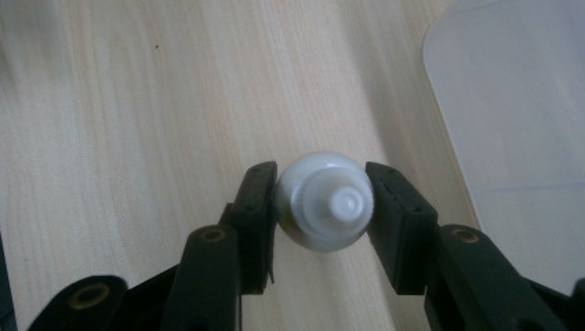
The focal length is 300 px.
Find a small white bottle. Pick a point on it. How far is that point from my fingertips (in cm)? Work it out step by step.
Where the fingertips would meet: at (315, 182), depth ≈ 11.2 cm
Small white bottle: at (326, 202), depth ≈ 7.7 cm
Forward = object depth − fingertip depth = 7.7 − 11.2 = -3.5 cm
Right of the fingertips ≈ 0.0 cm
Down from the fingertips ≈ 0.3 cm
Total distance = √(forward² + right² + down²) = √((-3.5)² + 0.0² + 0.3²) = 3.5 cm
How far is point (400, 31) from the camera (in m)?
0.156
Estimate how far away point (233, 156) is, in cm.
14.4
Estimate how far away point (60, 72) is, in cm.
14.3
